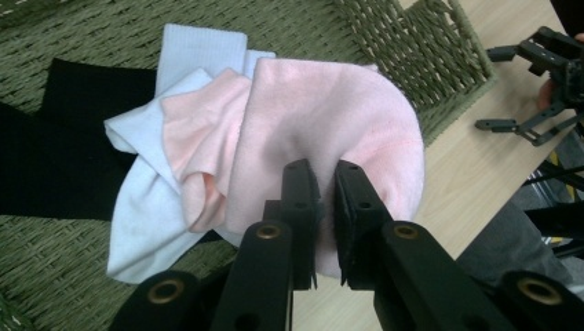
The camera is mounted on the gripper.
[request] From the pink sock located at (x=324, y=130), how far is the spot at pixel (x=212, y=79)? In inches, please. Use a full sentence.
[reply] Between the pink sock located at (x=324, y=130) and the spot at pixel (x=212, y=79), the distance is 5.9 inches.
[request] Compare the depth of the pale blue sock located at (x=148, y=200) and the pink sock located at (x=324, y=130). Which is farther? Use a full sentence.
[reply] As for the pale blue sock located at (x=148, y=200) and the pink sock located at (x=324, y=130), the farther away is the pale blue sock.
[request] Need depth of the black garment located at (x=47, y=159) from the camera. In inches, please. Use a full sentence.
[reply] The black garment located at (x=47, y=159) has a depth from the camera of 8.3 inches.
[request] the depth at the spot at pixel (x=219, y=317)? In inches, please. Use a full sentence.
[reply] The scene depth at the spot at pixel (x=219, y=317) is 1.9 inches.
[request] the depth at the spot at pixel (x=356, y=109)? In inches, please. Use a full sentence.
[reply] Measured from the camera, the spot at pixel (x=356, y=109) is 4.4 inches away.
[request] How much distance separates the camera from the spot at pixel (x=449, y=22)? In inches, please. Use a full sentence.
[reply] The estimated depth of the spot at pixel (x=449, y=22) from the camera is 9.4 inches.
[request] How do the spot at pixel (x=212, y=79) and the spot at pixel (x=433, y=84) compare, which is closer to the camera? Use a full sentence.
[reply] For the spot at pixel (x=212, y=79) versus the spot at pixel (x=433, y=84), closer to the camera is the spot at pixel (x=212, y=79).
